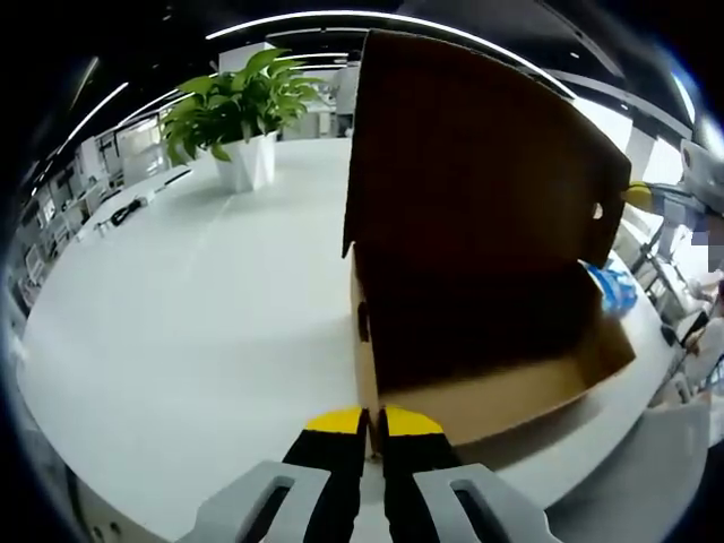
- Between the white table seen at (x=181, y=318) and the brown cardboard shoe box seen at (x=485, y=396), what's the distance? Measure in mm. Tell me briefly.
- About 349 mm apart.
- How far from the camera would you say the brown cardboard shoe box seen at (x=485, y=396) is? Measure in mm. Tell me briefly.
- 190 mm.
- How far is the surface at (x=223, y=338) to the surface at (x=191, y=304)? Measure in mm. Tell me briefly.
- Straight line: 82 mm.
